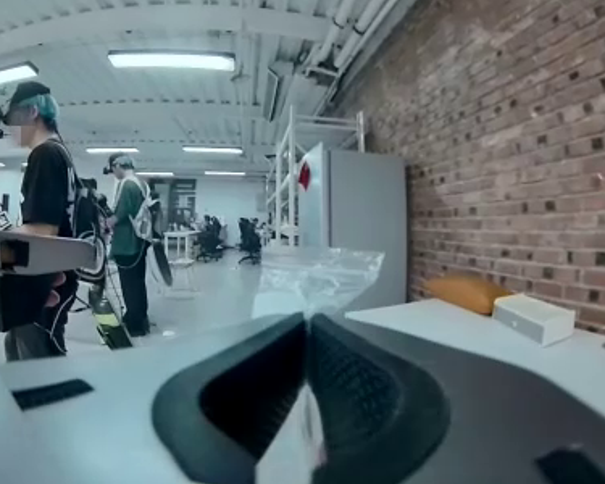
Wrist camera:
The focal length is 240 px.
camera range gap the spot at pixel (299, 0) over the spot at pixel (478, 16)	74 cm
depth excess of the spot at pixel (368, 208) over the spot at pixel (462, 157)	31 cm
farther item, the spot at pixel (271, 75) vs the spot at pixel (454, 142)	the spot at pixel (271, 75)
